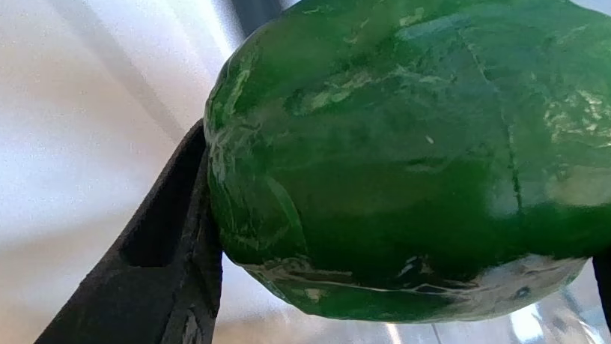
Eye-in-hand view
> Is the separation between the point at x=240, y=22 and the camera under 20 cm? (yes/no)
no
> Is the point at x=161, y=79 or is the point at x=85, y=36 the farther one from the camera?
point at x=161, y=79
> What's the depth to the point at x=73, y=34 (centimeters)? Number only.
27
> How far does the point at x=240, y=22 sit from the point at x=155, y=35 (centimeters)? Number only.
5
